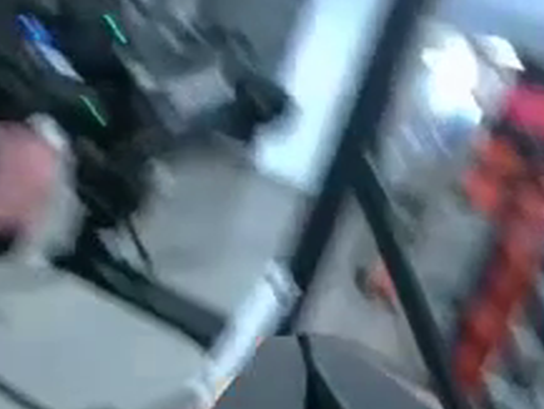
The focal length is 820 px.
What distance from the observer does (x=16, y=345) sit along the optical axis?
247.0 cm

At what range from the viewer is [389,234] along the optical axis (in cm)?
74.1

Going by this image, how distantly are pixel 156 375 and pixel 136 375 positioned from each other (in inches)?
3.21

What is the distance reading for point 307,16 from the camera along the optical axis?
4.662m

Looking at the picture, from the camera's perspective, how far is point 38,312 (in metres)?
2.779

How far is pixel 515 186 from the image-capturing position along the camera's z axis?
2526mm

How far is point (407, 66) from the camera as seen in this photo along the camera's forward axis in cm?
74.4

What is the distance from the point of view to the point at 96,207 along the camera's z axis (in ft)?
2.845

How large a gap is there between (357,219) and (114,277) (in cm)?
27.1

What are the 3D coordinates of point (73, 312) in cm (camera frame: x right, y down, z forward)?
(-72.5, 39.3, 289.4)

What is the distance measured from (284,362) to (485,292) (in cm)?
251.9

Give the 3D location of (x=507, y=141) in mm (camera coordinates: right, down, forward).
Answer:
(728, -194, 2582)

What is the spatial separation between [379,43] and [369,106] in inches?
2.22

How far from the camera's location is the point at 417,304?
2.411 feet

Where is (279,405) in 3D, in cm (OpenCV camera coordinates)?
(0.1, 2.0, 8.0)

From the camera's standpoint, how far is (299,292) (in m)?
0.766

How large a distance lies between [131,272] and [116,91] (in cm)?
20.2
